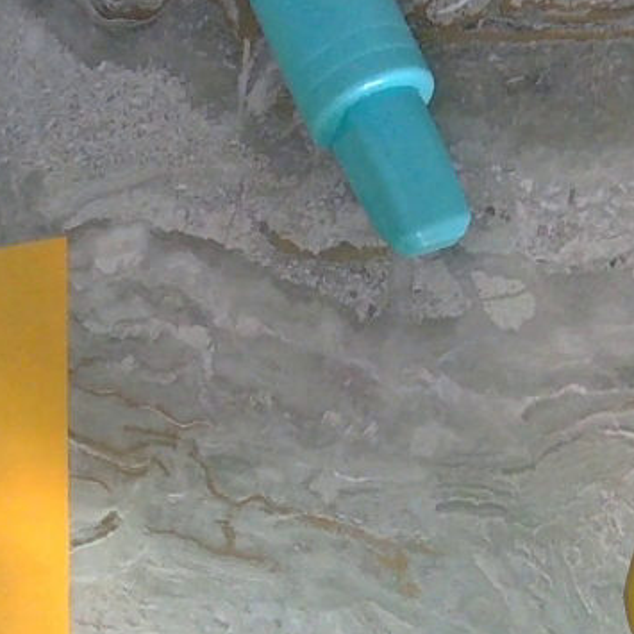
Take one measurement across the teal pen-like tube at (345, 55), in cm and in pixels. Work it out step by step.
True size ≈ 3.0 cm
Edges: (288, 83), (407, 25)
Apparent size = √((407 − 288)² + (83 − 25)²) = 132 px
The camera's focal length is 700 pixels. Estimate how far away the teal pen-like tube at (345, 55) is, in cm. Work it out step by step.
Distance = focal length × true size ÷ apparent size = 700 × 3.0 ÷ 132 = 15.9 cm
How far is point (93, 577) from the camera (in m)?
0.227
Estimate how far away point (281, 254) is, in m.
0.198
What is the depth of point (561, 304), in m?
0.159
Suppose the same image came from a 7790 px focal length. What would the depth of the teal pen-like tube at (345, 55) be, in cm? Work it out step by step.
Distance = focal length × true size ÷ apparent size = 7790 × 3.0 ÷ 132 = 177.0 cm
